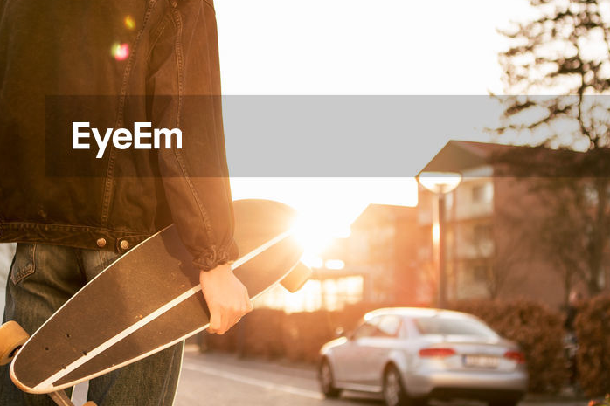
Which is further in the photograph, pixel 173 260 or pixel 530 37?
pixel 530 37

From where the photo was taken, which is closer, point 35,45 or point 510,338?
point 35,45

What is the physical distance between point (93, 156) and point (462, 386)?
44.4 ft

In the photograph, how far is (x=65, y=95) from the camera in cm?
246

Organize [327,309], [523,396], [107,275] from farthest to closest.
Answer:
1. [327,309]
2. [523,396]
3. [107,275]

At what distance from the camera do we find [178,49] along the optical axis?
97.2 inches

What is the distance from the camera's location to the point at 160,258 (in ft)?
8.03

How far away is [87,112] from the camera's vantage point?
2.44 metres

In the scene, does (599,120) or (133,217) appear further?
(599,120)

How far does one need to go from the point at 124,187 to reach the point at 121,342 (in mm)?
349

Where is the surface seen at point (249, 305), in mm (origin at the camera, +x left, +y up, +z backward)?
(125, -228, -2478)

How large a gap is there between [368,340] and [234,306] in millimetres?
15120

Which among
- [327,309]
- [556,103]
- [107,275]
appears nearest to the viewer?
[107,275]

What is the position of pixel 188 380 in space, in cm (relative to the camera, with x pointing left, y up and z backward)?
(236, -358, -2234)

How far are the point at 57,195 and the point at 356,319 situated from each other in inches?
914

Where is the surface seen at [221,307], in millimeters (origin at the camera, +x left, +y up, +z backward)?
(182, -228, -2408)

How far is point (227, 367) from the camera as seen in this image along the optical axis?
30.1m

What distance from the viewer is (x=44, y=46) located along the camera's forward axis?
8.16 ft

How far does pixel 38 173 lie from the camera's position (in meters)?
2.46

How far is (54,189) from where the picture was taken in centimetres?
244

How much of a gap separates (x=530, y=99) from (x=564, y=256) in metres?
11.8

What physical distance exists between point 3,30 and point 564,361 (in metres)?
17.3

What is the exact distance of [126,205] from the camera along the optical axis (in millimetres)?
2474
